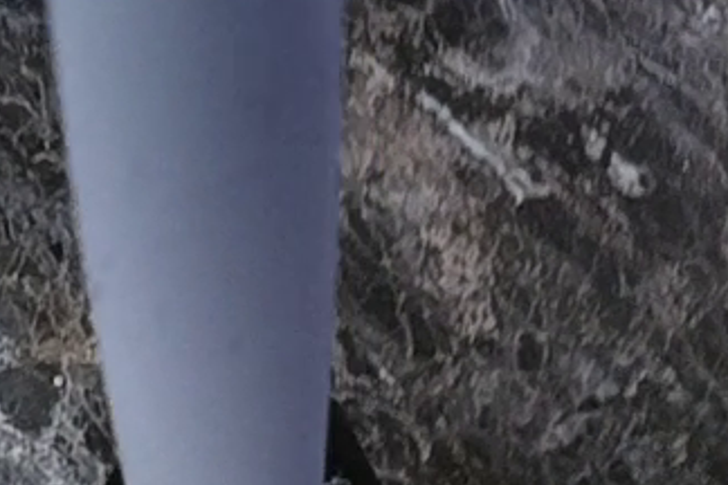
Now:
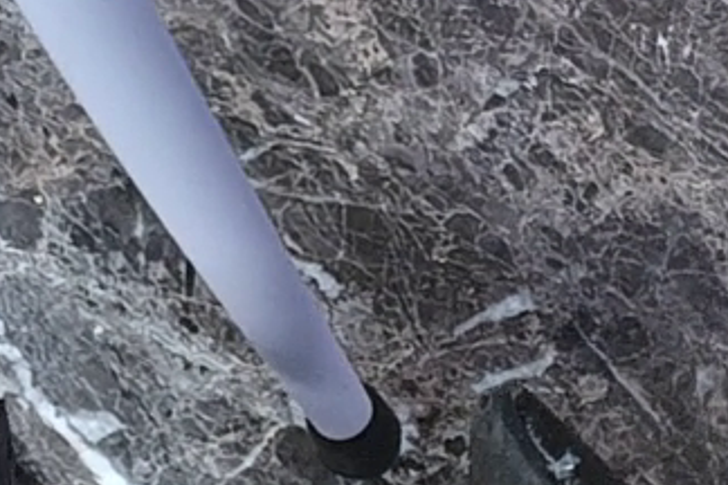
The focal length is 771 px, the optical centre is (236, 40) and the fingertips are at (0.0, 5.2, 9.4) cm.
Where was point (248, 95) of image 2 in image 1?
[334, 331]
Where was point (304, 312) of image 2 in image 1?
out of view
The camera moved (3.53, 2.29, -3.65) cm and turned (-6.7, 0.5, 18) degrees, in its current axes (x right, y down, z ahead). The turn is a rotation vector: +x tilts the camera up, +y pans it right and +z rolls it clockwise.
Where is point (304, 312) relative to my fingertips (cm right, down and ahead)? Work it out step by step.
In image 1: out of view, so can't triangulate
Estimated depth ~ 11.3 cm
Right of the camera ~ 1.0 cm
Down from the camera ~ 4.2 cm
Offset = (right, down, depth) - fingertips = (1.0, 4.2, 11.3) - (0.0, 5.2, 9.4) = (1.0, -1.0, 1.9) cm
Between the fingers? no
